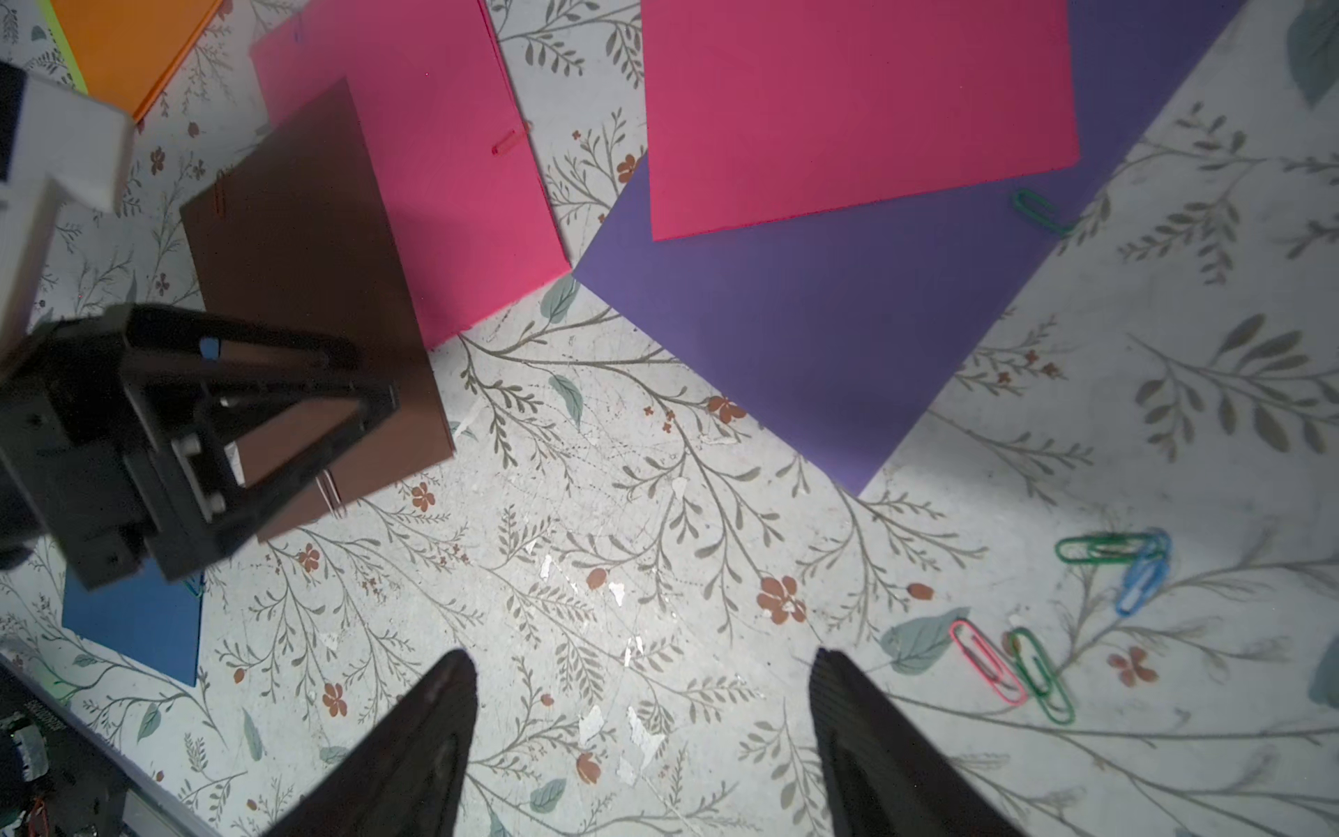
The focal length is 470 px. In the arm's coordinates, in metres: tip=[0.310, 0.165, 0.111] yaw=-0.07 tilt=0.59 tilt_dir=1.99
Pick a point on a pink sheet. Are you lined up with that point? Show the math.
Pink sheet: at (816, 106)
Where the gripper would land: (726, 558)
Gap right in the image ≈ 0.035 m
Gap up in the image ≈ 0.167 m
Image right, in the arm's axes = (cos(yaw), sin(yaw)) = (cos(-0.07), sin(-0.07)) = (0.998, -0.070)
Image up, in the arm's axes = (-sin(yaw), cos(yaw)) = (0.070, 0.998)
Move = gap right * image right + gap up * image up = 0.035 * (0.998, -0.070) + 0.167 * (0.070, 0.998) = (0.047, 0.164) m
New position = tip + move = (0.310, 0.165) + (0.047, 0.164) = (0.357, 0.329) m
Distance to move = sqrt(0.047^2 + 0.164^2) = 0.171 m
Lined up (within 0.02 m)? 0.171 >= 0.02, so no
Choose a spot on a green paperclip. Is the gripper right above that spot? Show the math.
Green paperclip: at (1043, 684)
Where the gripper would land: (726, 558)
Gap right in the image ≈ 0.107 m
Gap up in the image ≈ -0.031 m
Image right, in the arm's axes = (cos(yaw), sin(yaw)) = (cos(-0.07), sin(-0.07)) = (0.998, -0.070)
Image up, in the arm's axes = (-sin(yaw), cos(yaw)) = (0.070, 0.998)
Move = gap right * image right + gap up * image up = 0.107 * (0.998, -0.070) + (-0.031) * (0.070, 0.998) = (0.105, -0.038) m
New position = tip + move = (0.310, 0.165) + (0.105, -0.038) = (0.415, 0.127) m
Distance to move = sqrt(0.105^2 + (-0.038)^2) = 0.112 m
Lined up (within 0.02 m)? 0.112 >= 0.02, so no
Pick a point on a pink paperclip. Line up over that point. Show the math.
Pink paperclip: at (997, 675)
Where the gripper would land: (726, 558)
Gap right in the image ≈ 0.094 m
Gap up in the image ≈ -0.029 m
Image right, in the arm's axes = (cos(yaw), sin(yaw)) = (cos(-0.07), sin(-0.07)) = (0.998, -0.070)
Image up, in the arm's axes = (-sin(yaw), cos(yaw)) = (0.070, 0.998)
Move = gap right * image right + gap up * image up = 0.094 * (0.998, -0.070) + (-0.029) * (0.070, 0.998) = (0.092, -0.036) m
New position = tip + move = (0.310, 0.165) + (0.092, -0.036) = (0.402, 0.129) m
Distance to move = sqrt(0.092^2 + (-0.036)^2) = 0.099 m
Already lined up (within 0.02 m)? 0.099 >= 0.02, so no
